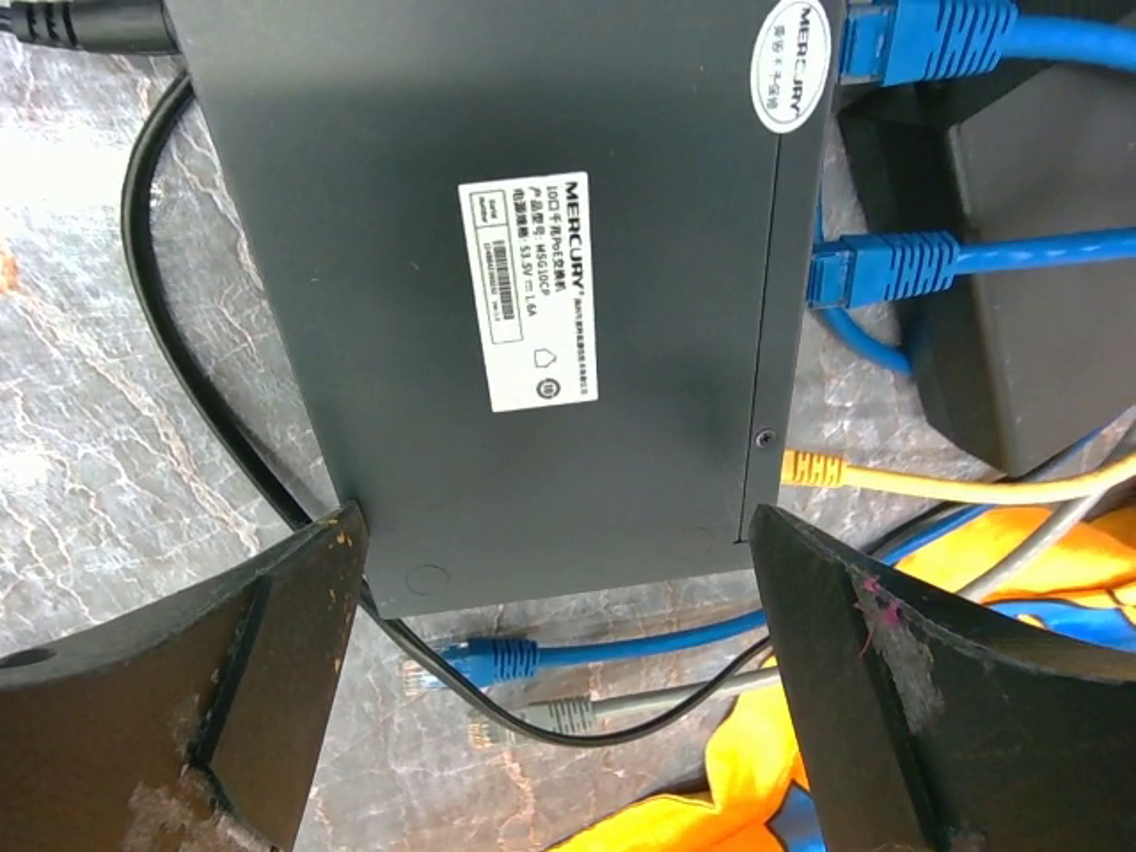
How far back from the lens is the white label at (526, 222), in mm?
About 119 mm.
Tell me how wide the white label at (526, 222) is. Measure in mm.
About 21 mm.
